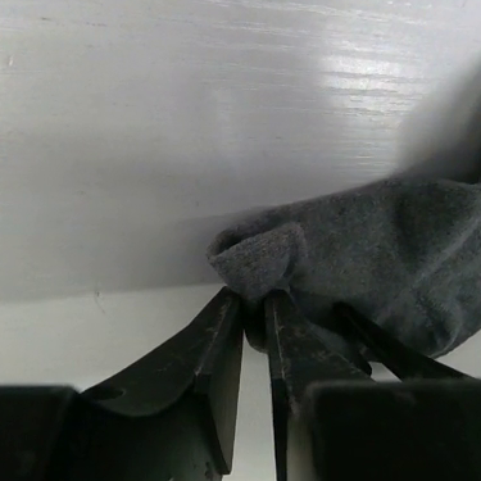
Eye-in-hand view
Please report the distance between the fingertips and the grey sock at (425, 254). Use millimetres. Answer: approximately 60 millimetres
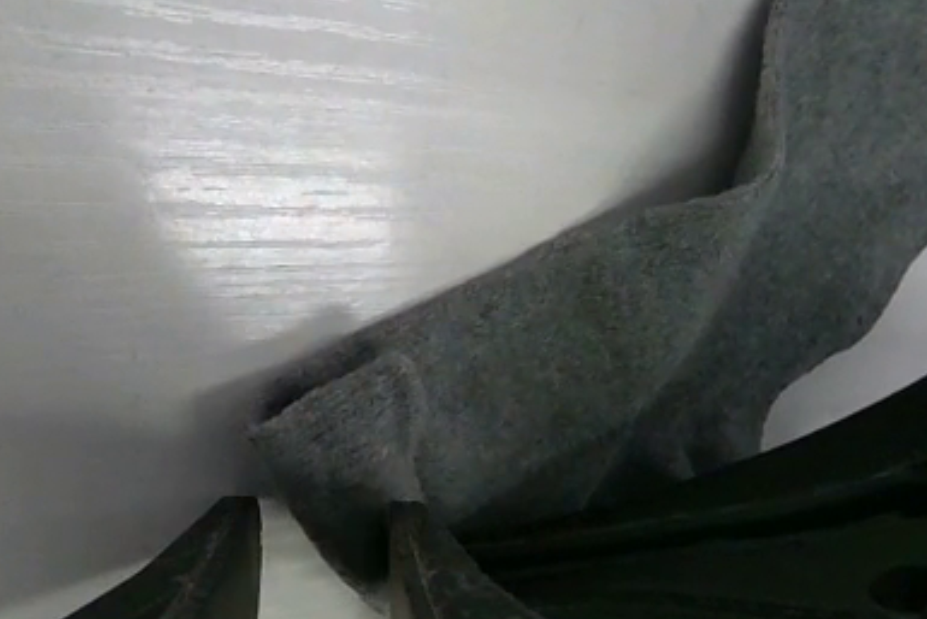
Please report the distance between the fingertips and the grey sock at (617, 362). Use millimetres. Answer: approximately 62 millimetres
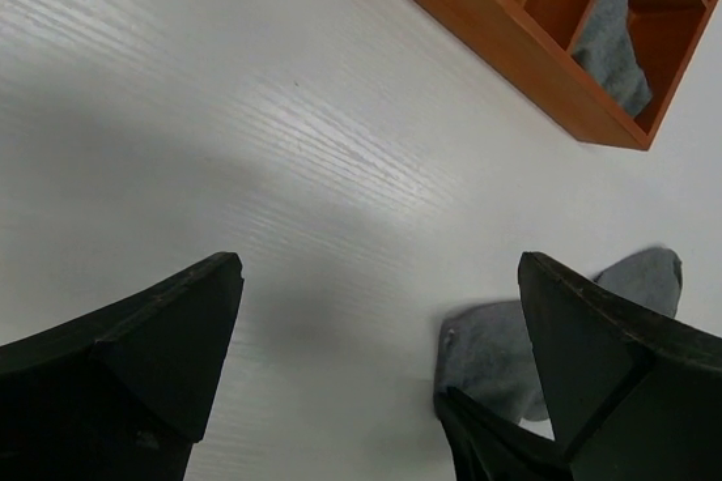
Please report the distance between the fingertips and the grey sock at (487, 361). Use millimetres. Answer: approximately 194 millimetres
